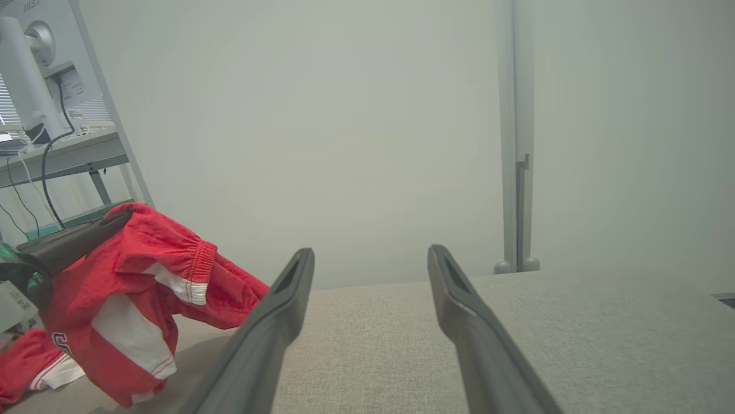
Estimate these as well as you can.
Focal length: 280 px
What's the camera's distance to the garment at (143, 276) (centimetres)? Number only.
24.9
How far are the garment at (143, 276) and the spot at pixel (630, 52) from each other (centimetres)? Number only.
86.3
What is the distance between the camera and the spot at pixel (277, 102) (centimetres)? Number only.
67.0
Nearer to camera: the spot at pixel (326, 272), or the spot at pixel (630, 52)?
spot at pixel (630, 52)
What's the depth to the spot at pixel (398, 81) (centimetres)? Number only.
61.9
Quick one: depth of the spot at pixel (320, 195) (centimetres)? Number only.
73.6
